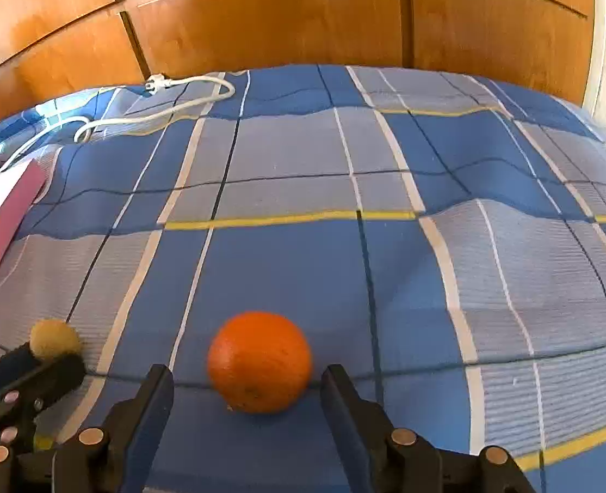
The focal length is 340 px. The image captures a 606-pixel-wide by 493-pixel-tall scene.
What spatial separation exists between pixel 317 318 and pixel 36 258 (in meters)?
0.218

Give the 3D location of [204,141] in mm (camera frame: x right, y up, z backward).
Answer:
(-87, 99, -289)

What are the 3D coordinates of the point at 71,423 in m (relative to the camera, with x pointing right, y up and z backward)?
(-0.105, -0.081, -0.112)

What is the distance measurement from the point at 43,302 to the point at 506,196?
317 mm

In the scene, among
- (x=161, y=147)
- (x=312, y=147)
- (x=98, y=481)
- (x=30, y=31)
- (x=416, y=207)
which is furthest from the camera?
(x=30, y=31)

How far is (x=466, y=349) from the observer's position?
0.420ft

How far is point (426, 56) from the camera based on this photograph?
0.414 metres

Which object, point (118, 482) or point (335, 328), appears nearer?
point (118, 482)

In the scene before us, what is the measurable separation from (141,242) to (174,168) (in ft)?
0.291

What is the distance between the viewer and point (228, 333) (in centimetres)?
11.4

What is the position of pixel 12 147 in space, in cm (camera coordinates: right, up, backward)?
(-48.8, 19.2, -39.9)

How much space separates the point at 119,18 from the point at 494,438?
582 millimetres

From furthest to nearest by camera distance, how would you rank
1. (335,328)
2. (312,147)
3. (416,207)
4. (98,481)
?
(312,147)
(416,207)
(335,328)
(98,481)

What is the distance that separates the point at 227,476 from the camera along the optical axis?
10.0 cm

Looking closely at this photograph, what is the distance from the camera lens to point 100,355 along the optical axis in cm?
14.0

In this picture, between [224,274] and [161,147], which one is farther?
[161,147]

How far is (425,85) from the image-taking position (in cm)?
35.7

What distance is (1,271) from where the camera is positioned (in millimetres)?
190

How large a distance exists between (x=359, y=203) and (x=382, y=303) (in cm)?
7.8

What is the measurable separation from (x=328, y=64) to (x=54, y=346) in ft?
1.523

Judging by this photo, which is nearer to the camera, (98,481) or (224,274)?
(98,481)

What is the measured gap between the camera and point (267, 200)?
0.725 ft

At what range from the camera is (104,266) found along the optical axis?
188 mm
